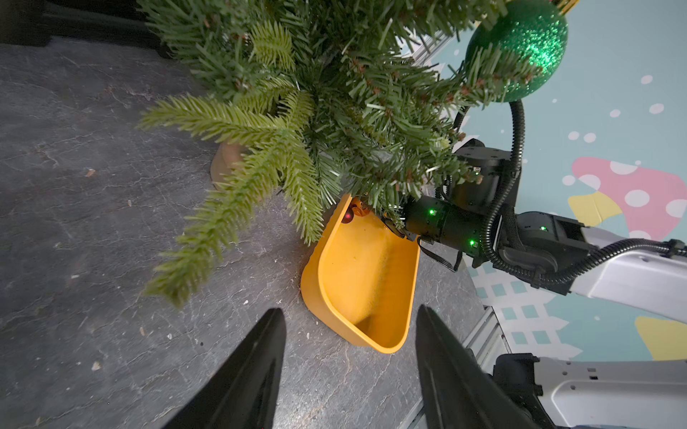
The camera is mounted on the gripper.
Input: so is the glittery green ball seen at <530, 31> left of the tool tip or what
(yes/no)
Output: no
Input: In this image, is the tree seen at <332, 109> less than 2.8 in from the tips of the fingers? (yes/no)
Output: no
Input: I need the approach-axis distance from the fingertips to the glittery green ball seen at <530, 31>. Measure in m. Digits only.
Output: 0.106
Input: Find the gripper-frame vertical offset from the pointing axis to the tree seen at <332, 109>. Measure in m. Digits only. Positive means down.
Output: -0.070
